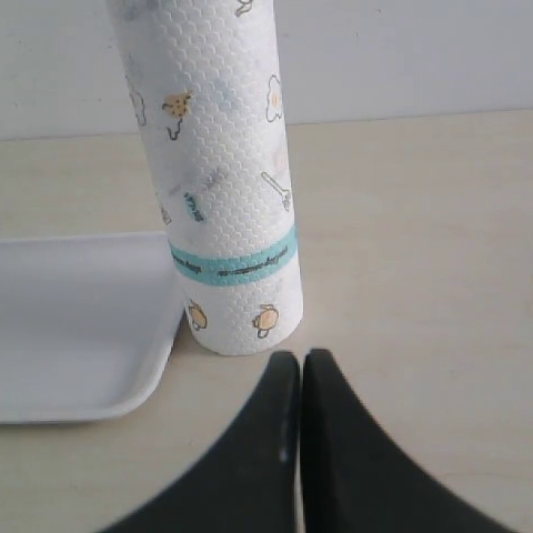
### gripper pushed 65 centimeters where it points... still short of the tray at (66, 322)? (yes/no)
no

### Along the approach vector, what's the offset from the TCP to the paper towel roll at (201, 61)? Tell me briefly.
Around 17.1 centimeters to go.

### Gripper needs to go left or right to reach the tray at (66, 322)? Tell me briefly.
My answer: left.

### how much left or right till im lined up with the paper towel roll at (201, 61)
Tell me briefly.
Best guess: 4.6 centimeters left.

